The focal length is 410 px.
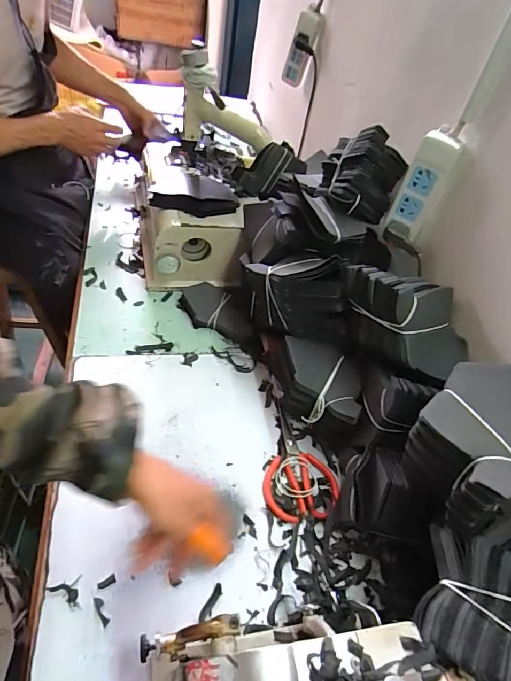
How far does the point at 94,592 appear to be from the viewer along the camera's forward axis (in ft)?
1.538

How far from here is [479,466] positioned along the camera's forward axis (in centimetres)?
38.8

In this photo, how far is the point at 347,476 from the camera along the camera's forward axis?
0.604 m

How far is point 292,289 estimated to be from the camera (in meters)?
0.607

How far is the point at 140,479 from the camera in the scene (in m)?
0.359

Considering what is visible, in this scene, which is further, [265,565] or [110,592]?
[265,565]

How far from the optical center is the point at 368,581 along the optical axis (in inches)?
20.86

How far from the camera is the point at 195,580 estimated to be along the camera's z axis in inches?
19.50

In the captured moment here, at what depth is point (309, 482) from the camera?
603mm

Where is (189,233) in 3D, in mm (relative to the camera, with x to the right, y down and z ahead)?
(-121, -197, 753)

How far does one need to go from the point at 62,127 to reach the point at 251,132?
1.244 ft

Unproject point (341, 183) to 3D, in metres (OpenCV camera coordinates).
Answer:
(0.134, -0.247, 0.643)

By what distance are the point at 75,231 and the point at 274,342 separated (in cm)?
53.1

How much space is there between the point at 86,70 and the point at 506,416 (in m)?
1.091

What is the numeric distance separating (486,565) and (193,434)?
40.0cm

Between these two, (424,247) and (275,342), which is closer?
(424,247)

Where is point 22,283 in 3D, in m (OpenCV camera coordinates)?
(-0.506, -0.125, 0.889)

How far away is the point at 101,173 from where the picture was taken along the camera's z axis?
106.9cm

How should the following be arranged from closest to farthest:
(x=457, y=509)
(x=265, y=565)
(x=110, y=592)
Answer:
(x=457, y=509)
(x=110, y=592)
(x=265, y=565)

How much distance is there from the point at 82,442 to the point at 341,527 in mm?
384

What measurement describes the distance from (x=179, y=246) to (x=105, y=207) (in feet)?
1.079

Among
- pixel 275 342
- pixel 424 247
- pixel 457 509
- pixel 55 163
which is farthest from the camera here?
pixel 55 163

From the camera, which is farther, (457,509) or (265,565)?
(265,565)
